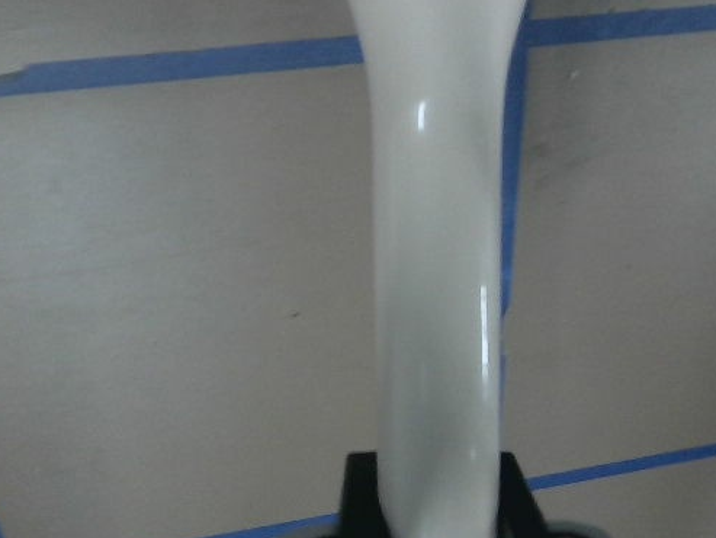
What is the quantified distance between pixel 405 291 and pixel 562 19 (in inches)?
7.02

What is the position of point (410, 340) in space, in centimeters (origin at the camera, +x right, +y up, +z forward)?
(0.9, -1.2, 11.4)

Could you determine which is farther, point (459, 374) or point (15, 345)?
point (15, 345)

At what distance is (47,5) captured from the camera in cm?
22.0

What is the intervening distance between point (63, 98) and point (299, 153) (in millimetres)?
84

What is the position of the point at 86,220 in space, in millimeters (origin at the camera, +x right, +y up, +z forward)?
(-103, 19, 258)

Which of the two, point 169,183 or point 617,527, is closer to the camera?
point 169,183

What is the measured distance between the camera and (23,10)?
0.720ft

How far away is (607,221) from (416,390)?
208 mm

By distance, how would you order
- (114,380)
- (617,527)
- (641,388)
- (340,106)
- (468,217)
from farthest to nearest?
(617,527), (641,388), (114,380), (340,106), (468,217)

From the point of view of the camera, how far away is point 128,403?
0.992ft

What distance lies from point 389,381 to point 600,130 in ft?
0.639

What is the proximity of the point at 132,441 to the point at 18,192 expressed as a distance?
0.413 feet

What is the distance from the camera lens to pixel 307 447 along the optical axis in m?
0.331

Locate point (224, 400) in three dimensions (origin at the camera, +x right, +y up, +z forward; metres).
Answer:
(-0.060, -0.060, 0.309)

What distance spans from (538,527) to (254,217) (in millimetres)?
176

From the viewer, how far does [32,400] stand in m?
0.294

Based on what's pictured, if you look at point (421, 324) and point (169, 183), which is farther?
point (169, 183)

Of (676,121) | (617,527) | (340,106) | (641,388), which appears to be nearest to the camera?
(340,106)

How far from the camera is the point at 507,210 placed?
28.2 centimetres

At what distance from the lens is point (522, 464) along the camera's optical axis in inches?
14.14

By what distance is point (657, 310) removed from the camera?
0.321 meters

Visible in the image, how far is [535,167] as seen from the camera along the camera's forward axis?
10.81 inches
